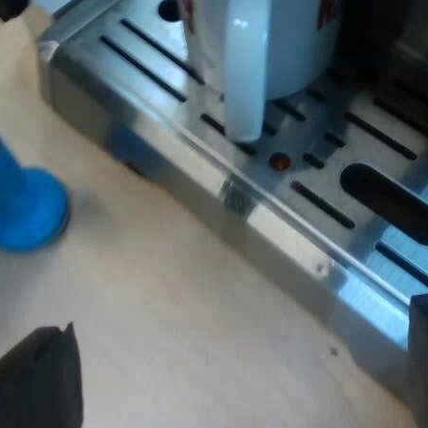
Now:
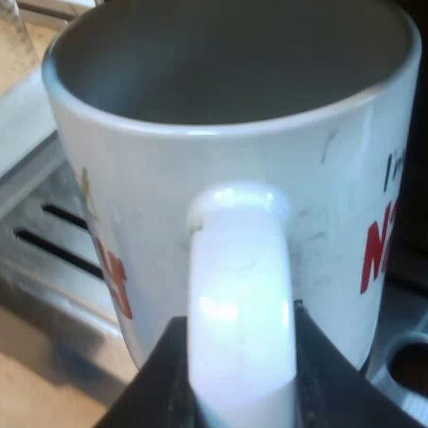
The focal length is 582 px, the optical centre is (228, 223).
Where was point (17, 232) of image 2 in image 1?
[101, 37]
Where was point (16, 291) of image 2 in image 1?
[98, 82]
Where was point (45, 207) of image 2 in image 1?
[121, 21]
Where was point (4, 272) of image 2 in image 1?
[89, 66]
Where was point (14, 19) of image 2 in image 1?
out of view
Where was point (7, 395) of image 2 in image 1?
[76, 159]
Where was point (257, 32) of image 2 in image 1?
out of view
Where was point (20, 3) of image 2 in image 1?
out of view
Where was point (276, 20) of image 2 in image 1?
out of view
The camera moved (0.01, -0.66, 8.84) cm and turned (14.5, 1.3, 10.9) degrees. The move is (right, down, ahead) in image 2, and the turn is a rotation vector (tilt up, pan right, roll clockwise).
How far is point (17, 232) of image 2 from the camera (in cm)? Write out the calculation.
In image 1: (101, 37)
Lens distortion: small
Corrected for the turn = (101, 37) rotated by (-14.5, -1.3, -10.9) degrees = (75, 216)
Parallax in x = 75 - 17 = 58 px
Pixels from centre = 75 - 228 = -153 px
Depth = (focal length · move right - pixels from centre · move ahead) / parallax = (582 · 0.01 - (-153) · 8.84) / 58 = (5.82 - (-1352.52)) / 58 = 1358.34 / 58 = 23.4 cm
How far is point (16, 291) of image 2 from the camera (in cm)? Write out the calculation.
In image 1: (98, 82)
Lens distortion: small
Corrected for the turn = (98, 82) rotated by (-14.5, -1.3, -10.9) degrees = (77, 258)
Parallax in x = 77 - 16 = 61 px
Pixels from centre = 77 - 228 = -151 px
Depth = (focal length · move right - pixels from centre · move ahead) / parallax = (582 · 0.01 - (-151) · 8.84) / 61 = (5.82 - (-1334.84)) / 61 = 1340.66 / 61 = 22.0 cm
